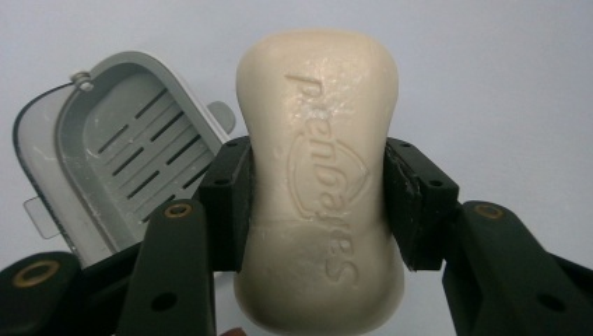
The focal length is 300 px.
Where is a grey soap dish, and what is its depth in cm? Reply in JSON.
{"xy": [120, 139], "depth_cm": 17.1}
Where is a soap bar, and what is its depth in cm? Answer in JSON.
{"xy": [319, 277], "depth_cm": 8.8}
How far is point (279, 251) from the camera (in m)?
0.090
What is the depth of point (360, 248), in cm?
9.0
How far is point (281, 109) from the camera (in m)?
0.090
